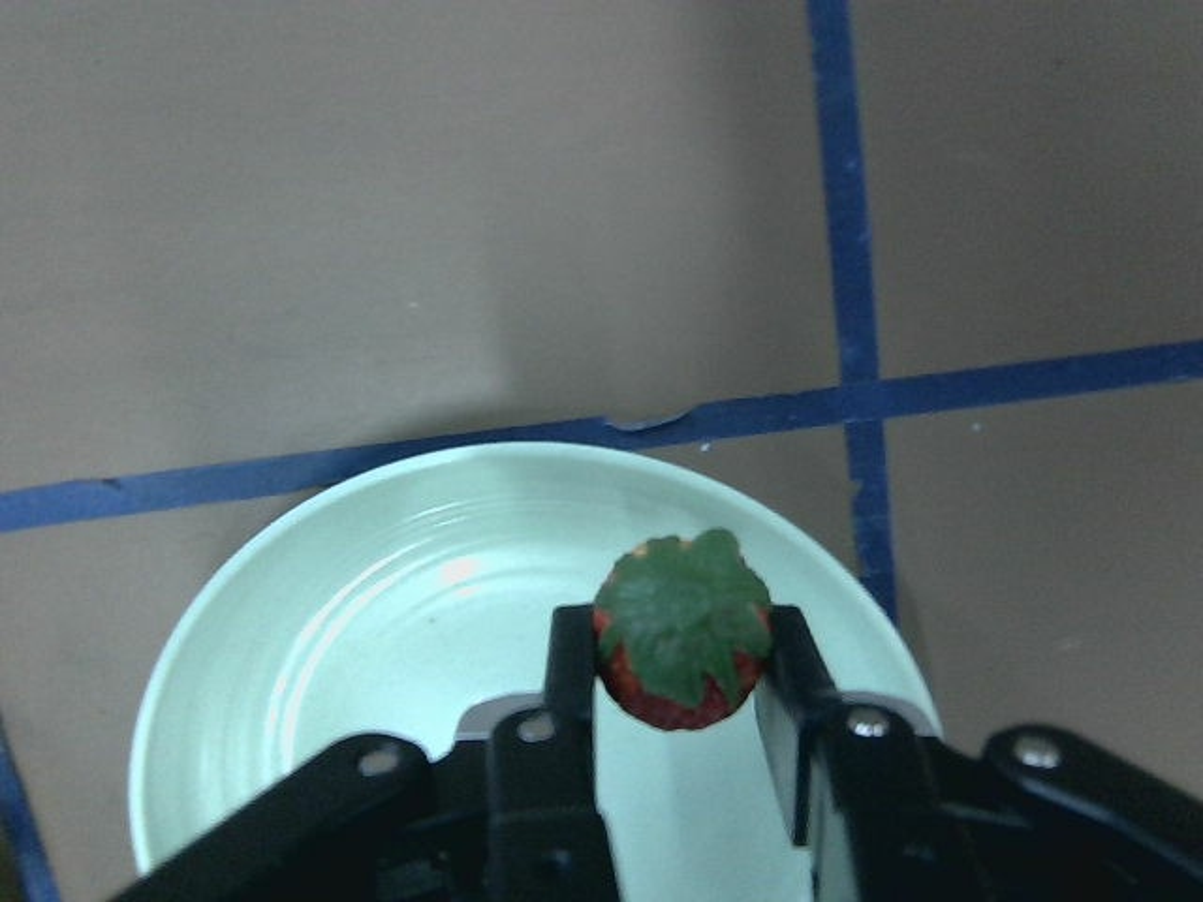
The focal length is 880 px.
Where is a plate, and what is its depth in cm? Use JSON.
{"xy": [390, 606], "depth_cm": 21.6}
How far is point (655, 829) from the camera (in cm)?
23.4
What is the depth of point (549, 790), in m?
0.098
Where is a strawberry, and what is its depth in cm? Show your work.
Location: (679, 606)
Opposite edges: (674, 536), (693, 728)
Apparent size = √((693 − 674)² + (728 − 536)²) = 193 px
Actual size ≈ 3.1 cm
Depth = focal length × actual size ÷ apparent size = 880 × 3.1 ÷ 193 = 14.1 cm
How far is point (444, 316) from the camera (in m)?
0.211
